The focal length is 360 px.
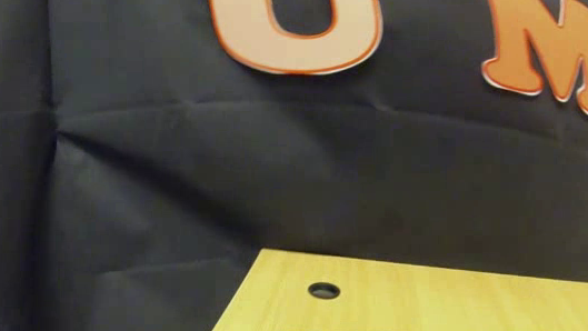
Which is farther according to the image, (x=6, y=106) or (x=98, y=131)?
(x=98, y=131)

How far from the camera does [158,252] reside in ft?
2.10

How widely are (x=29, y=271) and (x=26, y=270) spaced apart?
0.038 ft

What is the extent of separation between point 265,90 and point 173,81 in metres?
0.16

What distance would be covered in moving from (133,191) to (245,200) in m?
0.21

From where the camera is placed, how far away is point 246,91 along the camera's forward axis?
579mm

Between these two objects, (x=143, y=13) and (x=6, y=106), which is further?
(x=143, y=13)

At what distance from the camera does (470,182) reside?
1.914 feet

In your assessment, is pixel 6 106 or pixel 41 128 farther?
pixel 41 128

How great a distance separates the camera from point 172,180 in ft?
2.07

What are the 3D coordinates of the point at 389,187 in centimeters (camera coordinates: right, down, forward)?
(17.0, 3.5, 60.9)

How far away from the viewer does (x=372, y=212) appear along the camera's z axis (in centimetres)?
62.9

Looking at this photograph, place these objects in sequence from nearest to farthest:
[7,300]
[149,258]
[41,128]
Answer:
[7,300] → [41,128] → [149,258]

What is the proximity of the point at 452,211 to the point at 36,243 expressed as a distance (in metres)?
0.76

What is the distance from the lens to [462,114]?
0.55 m

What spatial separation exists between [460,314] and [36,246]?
0.75 m

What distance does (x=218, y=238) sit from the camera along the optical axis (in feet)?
2.22

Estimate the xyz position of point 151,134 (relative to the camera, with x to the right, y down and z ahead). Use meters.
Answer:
(-0.252, -0.071, 0.606)

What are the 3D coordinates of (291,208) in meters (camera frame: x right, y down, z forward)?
(-0.004, 0.088, 0.646)

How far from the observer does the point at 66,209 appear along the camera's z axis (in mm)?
552

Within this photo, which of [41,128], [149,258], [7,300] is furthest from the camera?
[149,258]

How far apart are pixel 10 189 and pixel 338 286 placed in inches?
23.23

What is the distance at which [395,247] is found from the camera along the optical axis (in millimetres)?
649
